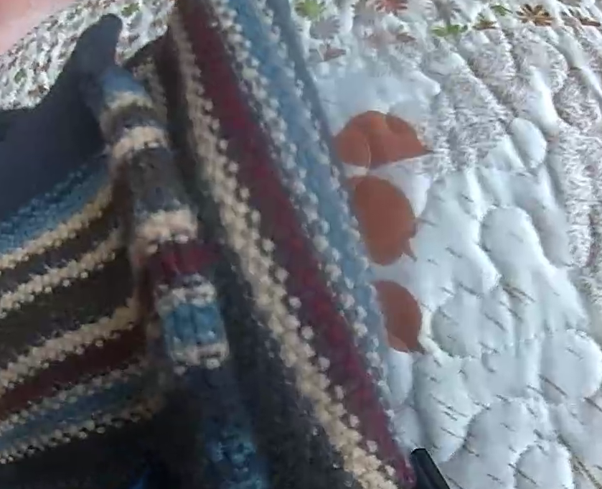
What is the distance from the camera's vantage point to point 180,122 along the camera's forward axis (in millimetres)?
113

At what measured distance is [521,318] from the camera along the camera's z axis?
0.105 meters

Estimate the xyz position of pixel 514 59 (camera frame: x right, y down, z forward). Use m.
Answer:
(0.072, -0.067, 0.128)

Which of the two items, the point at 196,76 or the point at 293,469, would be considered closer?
the point at 293,469

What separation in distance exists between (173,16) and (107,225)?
7.2cm

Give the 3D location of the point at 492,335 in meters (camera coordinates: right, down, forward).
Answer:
(0.051, 0.022, 0.107)

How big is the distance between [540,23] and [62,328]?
7.76 inches

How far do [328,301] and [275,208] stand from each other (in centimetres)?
2.4

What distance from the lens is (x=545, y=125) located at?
11.8 cm

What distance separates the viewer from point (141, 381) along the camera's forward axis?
0.382ft

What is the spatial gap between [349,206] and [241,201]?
0.029m

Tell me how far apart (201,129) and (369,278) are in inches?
2.20

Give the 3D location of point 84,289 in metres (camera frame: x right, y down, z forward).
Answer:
(-0.069, 0.012, 0.127)

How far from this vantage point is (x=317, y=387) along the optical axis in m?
0.087

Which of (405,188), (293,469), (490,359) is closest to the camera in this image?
(293,469)

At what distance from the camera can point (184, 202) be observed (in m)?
0.101

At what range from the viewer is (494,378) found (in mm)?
103

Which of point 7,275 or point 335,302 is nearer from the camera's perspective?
point 335,302

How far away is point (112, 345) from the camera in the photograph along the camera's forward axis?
0.121 meters

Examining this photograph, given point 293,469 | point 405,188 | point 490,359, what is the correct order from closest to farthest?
point 293,469, point 490,359, point 405,188

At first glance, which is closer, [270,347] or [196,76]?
[270,347]

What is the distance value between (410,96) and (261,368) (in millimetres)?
100

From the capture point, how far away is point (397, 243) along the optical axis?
12.3cm
